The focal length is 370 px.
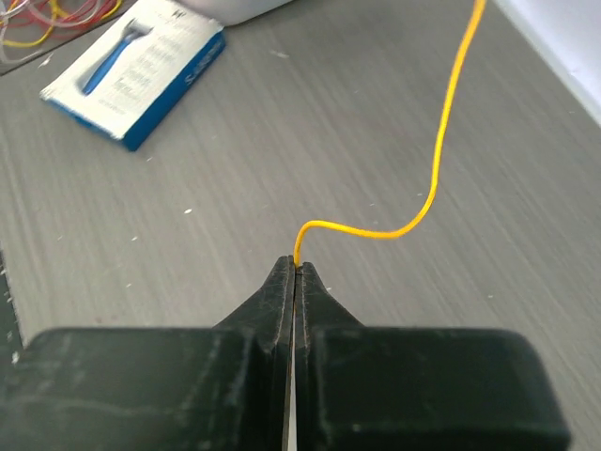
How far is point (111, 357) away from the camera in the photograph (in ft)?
0.109

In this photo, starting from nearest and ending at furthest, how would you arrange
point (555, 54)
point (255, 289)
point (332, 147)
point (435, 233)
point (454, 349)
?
point (454, 349) < point (255, 289) < point (435, 233) < point (332, 147) < point (555, 54)

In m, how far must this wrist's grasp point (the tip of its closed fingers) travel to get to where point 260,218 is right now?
0.259

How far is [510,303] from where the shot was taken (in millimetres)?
387

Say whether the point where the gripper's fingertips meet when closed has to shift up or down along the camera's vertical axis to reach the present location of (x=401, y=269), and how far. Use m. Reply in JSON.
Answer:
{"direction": "down", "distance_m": 0.029}

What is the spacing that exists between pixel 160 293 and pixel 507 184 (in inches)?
16.11

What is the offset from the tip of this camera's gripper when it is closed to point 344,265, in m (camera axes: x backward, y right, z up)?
(-0.242, 0.048, -0.025)

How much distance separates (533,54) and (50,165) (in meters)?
0.631

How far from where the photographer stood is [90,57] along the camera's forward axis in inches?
16.57

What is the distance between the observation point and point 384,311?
0.378m

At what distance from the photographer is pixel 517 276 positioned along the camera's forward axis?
0.397 m

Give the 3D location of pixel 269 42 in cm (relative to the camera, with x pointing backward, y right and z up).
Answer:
(-48.2, -4.2, 24.0)

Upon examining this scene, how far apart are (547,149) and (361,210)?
0.254 m

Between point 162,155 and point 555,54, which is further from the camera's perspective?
point 555,54

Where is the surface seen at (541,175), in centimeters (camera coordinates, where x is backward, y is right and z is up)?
(-43.9, 28.9, 6.0)

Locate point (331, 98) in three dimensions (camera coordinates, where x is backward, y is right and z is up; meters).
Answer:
(-0.459, 0.037, 0.158)

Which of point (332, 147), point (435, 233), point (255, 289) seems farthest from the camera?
point (332, 147)

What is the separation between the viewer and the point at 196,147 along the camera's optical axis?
0.427 metres

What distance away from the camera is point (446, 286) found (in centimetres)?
38.9

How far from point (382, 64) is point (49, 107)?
416 mm

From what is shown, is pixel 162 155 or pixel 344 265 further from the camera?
pixel 162 155

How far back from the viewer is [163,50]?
0.428 m

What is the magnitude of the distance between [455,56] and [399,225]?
26.1cm

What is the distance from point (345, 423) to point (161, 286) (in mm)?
377

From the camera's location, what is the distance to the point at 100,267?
0.377 metres

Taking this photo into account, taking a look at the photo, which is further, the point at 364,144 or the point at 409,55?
the point at 409,55

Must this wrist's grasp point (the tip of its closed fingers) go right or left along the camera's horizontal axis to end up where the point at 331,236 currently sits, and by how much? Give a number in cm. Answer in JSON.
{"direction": "right", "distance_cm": 3.4}
